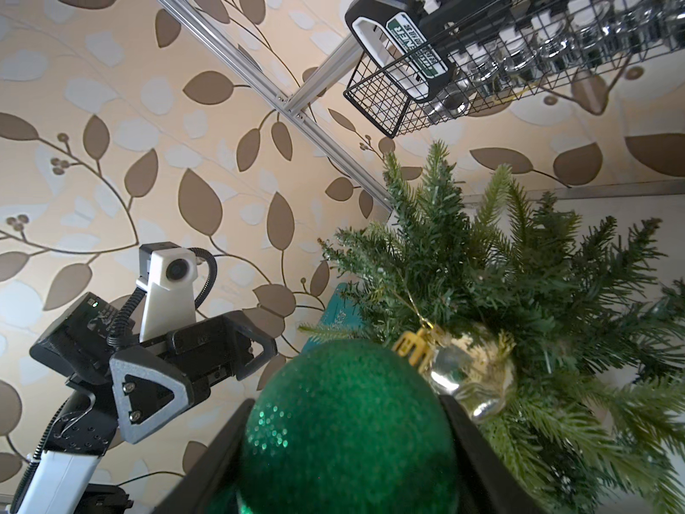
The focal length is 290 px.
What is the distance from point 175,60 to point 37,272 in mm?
527

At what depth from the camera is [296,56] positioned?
1.990 feet

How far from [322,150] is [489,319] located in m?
0.774

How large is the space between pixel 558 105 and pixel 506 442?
1.426ft

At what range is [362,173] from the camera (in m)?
0.898

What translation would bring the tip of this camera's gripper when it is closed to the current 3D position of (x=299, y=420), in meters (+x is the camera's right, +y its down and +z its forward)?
(-0.011, -0.010, -0.022)

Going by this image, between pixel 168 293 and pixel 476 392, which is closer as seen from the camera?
pixel 476 392

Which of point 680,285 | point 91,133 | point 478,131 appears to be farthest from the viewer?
point 91,133

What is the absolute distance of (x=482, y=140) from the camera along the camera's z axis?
21.11 inches

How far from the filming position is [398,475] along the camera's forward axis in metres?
0.067

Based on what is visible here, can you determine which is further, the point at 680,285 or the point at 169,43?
the point at 169,43

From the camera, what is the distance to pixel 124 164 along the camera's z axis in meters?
0.645

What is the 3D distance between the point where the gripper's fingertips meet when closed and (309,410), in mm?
26

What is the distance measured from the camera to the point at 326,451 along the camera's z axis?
6.9 centimetres

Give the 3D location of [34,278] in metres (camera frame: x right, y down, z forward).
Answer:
(-0.646, 0.041, 0.599)

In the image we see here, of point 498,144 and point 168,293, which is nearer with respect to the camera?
point 168,293

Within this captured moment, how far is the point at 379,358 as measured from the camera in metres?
0.085

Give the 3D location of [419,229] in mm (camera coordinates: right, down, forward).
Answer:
(56, -18, 207)

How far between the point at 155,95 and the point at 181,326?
61.4 centimetres

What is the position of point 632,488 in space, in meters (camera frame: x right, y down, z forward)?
(0.142, 0.106, 0.142)

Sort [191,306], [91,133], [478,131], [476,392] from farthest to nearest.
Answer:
[91,133] > [478,131] > [191,306] > [476,392]

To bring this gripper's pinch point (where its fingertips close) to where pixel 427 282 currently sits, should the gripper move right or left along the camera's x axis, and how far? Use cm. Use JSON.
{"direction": "right", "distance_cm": 5.5}

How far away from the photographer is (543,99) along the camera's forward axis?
0.411 metres

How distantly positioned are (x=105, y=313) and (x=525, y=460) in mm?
390

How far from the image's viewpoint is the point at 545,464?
0.188 m

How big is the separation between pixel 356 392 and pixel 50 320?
840mm

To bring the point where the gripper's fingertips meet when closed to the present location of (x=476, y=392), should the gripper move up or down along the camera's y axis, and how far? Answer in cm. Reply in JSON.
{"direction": "down", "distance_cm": 2.1}
